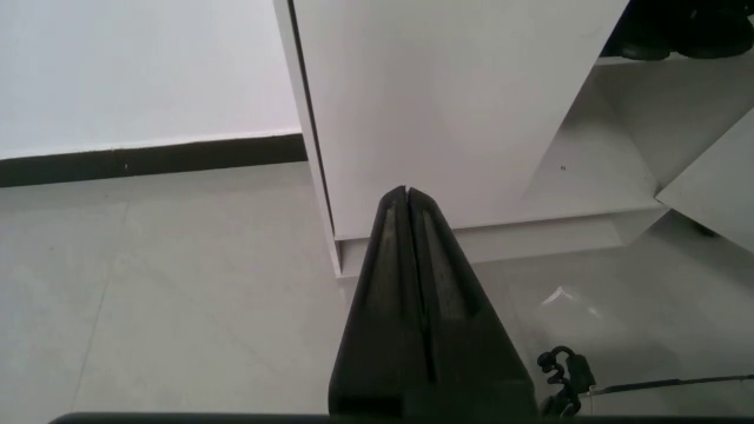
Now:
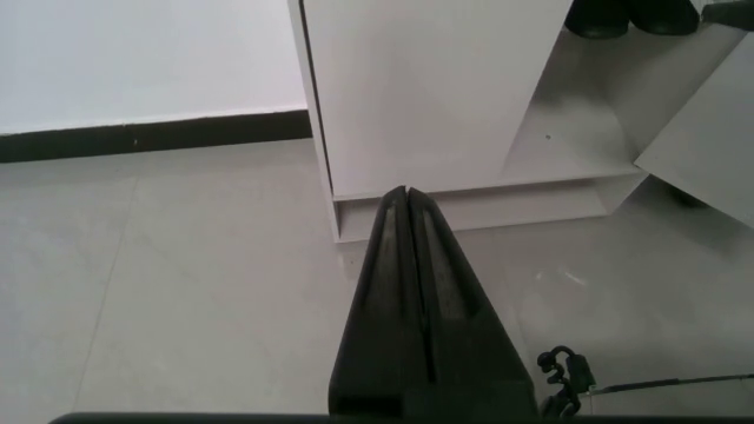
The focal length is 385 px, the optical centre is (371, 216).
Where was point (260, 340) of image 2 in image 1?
[255, 387]
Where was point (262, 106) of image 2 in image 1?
[258, 130]
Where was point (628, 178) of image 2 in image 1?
[649, 212]
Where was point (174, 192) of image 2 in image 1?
[166, 220]
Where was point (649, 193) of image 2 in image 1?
[670, 227]
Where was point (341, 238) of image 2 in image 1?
[342, 273]
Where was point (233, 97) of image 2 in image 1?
[228, 120]
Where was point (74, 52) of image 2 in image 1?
[57, 76]
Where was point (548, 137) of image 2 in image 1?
[563, 168]
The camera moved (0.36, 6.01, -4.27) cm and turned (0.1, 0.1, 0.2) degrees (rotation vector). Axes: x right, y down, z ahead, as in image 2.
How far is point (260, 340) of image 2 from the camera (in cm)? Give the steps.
Same point in image 1: (255, 387)
Lens distortion: small
With the camera's turn undone = (255, 387) rotated by (-0.1, -0.1, -0.2) degrees = (255, 388)
Parallax in y = 388 − 340 = 48 px
Pixels from centre = 388 − 216 = 172 px
Depth = (focal length × move down − pixels from centre × move ahead) / parallax = (385 × 6.01 − 172 × (-4.27)) / 48 = (2313.85 − (-734.44)) / 48 = 3048.29 / 48 = 63.5 cm
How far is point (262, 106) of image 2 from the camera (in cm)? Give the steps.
Same point in image 1: (258, 130)
Lens distortion: small
With the camera's turn undone = (258, 130) rotated by (-0.1, -0.1, -0.2) degrees = (257, 131)
Parallax in y = 131 − 106 = 25 px
Pixels from centre = 131 − 216 = -85 px
Depth = (focal length × move down − pixels from centre × move ahead) / parallax = (385 × 6.01 − (-85) × (-4.27)) / 25 = (2313.85 − 362.95) / 25 = 1950.9 / 25 = 78.0 cm
